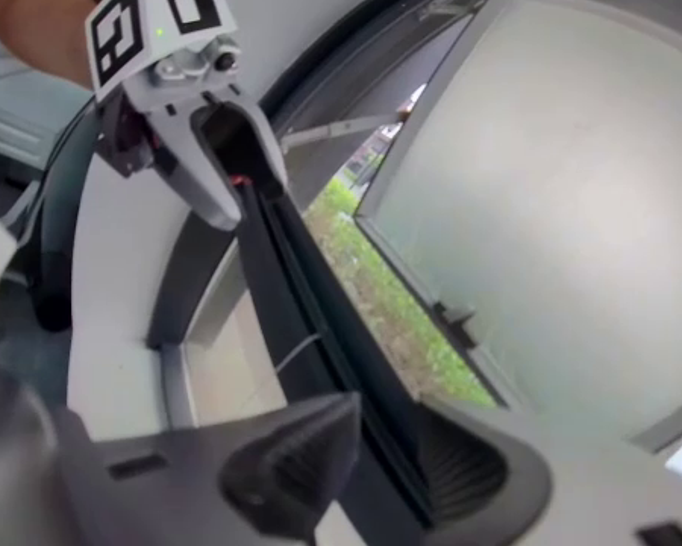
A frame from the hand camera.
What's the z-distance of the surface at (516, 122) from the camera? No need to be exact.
Approximately 31 centimeters
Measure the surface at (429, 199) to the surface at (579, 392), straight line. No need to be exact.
Approximately 48 centimeters
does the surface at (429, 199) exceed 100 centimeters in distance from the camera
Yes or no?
No
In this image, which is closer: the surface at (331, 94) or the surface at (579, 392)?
The surface at (579, 392)
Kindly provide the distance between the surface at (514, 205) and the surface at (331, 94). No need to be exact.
Approximately 41 centimeters
